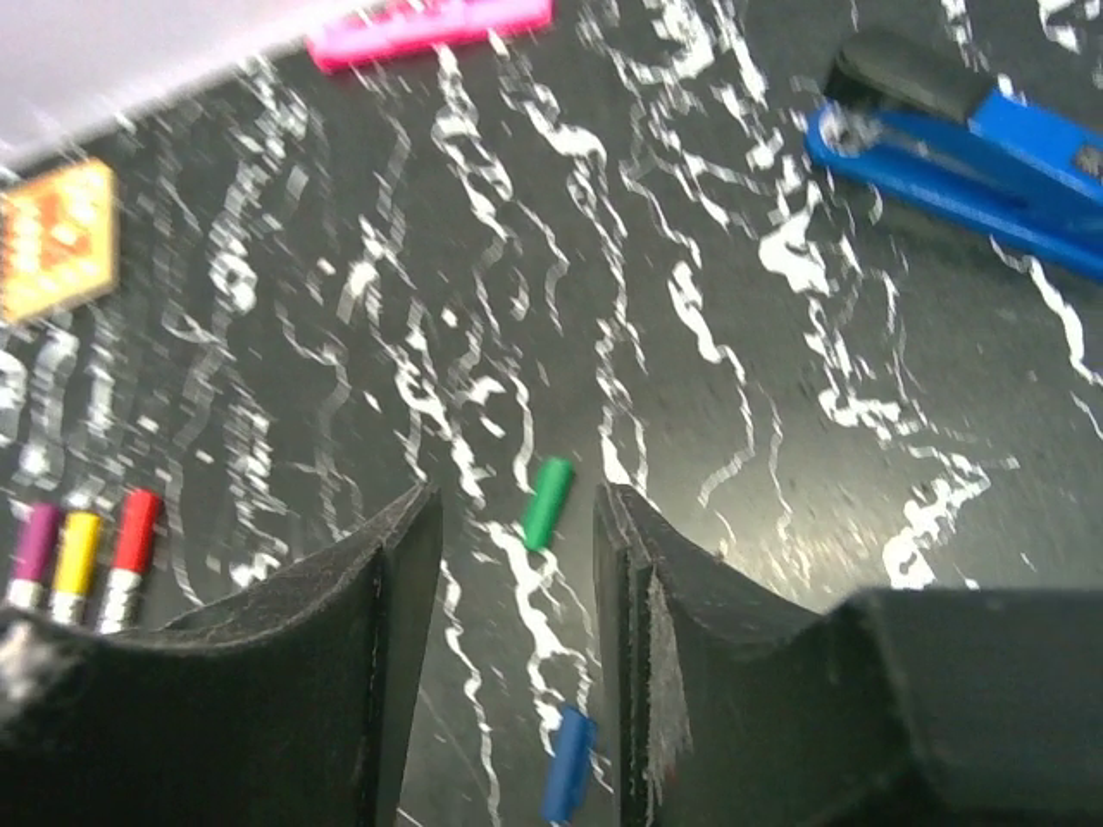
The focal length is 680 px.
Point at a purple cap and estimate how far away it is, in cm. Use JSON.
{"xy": [40, 529], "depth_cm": 36.9}
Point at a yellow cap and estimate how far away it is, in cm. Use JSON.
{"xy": [81, 526], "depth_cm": 36.2}
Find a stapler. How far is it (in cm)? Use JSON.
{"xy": [914, 124], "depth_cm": 27.9}
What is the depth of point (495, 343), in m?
0.345
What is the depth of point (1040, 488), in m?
0.261
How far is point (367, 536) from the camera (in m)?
0.106
